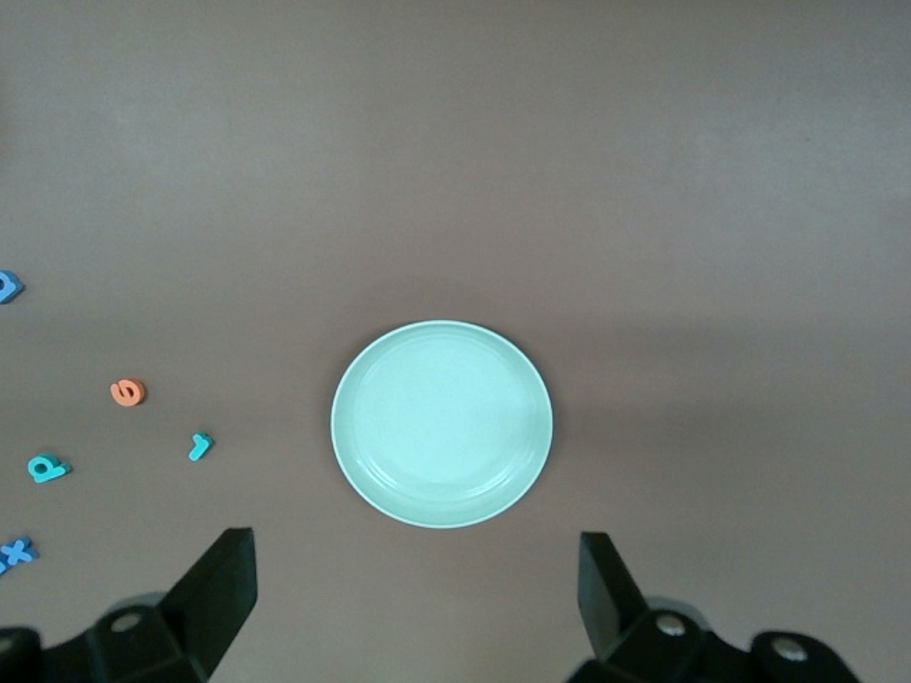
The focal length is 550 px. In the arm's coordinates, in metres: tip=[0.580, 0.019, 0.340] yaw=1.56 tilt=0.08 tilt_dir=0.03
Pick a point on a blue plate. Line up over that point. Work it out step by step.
Blue plate: at (441, 409)
Going straight down, the gripper lands at: (441, 337)
Offset right in the image: about 0.000 m
Offset up in the image: about -0.068 m
Image right, in the arm's axes = (cos(yaw), sin(yaw)) = (cos(1.56), sin(1.56)) = (0.011, 1.000)
Image up, in the arm's axes = (-sin(yaw), cos(yaw)) = (-1.000, 0.011)
Move = offset right * image right + offset up * image up = 0.000 * (0.011, 1.000) + (-0.068) * (-1.000, 0.011) = (0.068, -0.001) m
Target = tip + move = (0.580, 0.019) + (0.068, -0.001) = (0.648, 0.018) m
Distance to move = sqrt(0.068^2 + (-0.001)^2) = 0.068 m
Lined up to begin with (within 0.02 m)? 0.068 >= 0.02, so no
